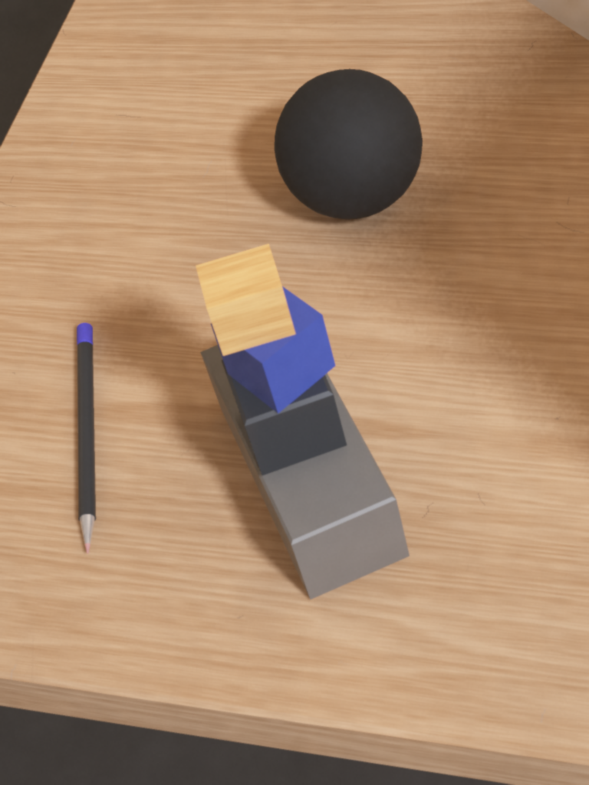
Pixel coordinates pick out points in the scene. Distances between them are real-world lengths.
Can you estimate how far point (x=288, y=148) is from point (x=268, y=101)? Use a full sentence.
Going straight from point (x=268, y=101) to point (x=288, y=148) covers 4 inches.
So which is further, the block at (x=245, y=300) or the pen at (x=86, y=431)? Use a full sentence.
Checking the block at (x=245, y=300) against the pen at (x=86, y=431), the farther from the camera turns out to be the pen.
Is point (x=268, y=101) or is the ball at (x=348, y=144) the farther one from the camera? Use a full sentence.
Of point (x=268, y=101) and the ball at (x=348, y=144), the more remote from the camera is point (x=268, y=101).
Point (x=288, y=148) and point (x=348, y=580): which is further from the camera? Use a full sentence.
Looking at point (x=288, y=148) and point (x=348, y=580), the one further back is point (x=288, y=148).
Estimate how far from the lens point (x=516, y=602) is. Use a full sentence.
In this image, the depth of point (x=516, y=602) is roughly 21 inches.
Are the camera and point (x=37, y=234) separated by more than 10 inches? (yes/no)
Yes
